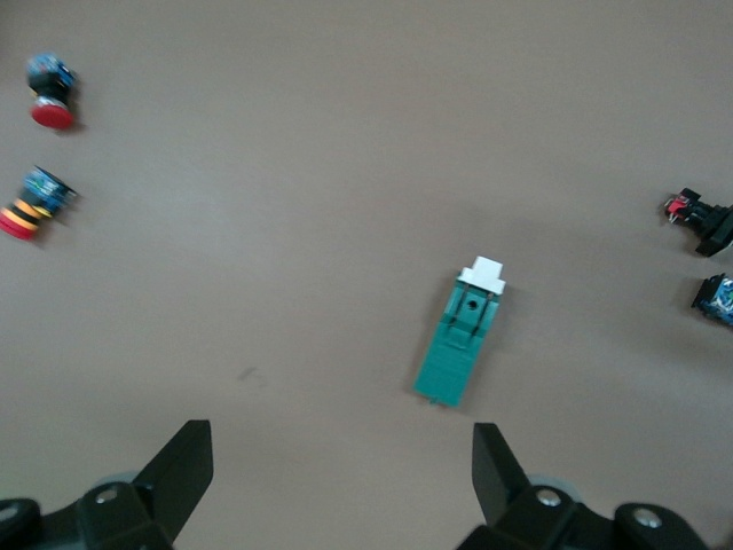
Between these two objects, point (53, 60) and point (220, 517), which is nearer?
point (220, 517)

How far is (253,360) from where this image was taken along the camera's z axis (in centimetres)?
45.1

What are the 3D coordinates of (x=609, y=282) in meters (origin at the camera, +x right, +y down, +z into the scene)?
(0.237, 0.002, 0.436)

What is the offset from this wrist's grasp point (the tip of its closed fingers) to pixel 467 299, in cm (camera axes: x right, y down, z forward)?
(9.8, -4.5, 23.2)

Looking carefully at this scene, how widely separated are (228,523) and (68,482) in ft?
0.57

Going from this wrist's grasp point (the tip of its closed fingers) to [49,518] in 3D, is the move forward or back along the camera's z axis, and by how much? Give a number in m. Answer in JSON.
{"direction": "back", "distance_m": 0.061}

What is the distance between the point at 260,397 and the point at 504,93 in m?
0.41

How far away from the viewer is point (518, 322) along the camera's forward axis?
1.432ft

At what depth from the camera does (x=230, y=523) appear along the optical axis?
427mm

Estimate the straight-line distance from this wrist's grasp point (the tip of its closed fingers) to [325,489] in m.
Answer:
0.30

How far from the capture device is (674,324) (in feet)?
1.39

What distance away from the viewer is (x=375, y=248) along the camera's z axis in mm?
460

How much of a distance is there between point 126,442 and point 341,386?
0.749 ft

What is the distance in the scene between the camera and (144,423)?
17.70 inches

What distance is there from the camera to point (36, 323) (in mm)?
476

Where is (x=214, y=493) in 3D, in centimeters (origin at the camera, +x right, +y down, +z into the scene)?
(-15.3, 21.0, 43.3)

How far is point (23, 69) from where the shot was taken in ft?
1.74

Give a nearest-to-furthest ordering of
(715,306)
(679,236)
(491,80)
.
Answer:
(715,306), (679,236), (491,80)

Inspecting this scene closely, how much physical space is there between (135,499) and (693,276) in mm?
497

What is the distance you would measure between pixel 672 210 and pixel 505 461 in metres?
0.42

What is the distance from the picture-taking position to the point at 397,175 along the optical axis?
47.1cm

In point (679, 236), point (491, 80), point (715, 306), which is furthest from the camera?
point (491, 80)

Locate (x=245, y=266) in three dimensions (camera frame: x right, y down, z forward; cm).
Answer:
(-13.1, -1.4, 46.7)

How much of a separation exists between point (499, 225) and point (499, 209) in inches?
0.67

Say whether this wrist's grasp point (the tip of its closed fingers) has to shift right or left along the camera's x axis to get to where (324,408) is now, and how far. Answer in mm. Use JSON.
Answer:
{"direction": "left", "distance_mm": 34}

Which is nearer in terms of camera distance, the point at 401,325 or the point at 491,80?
the point at 401,325
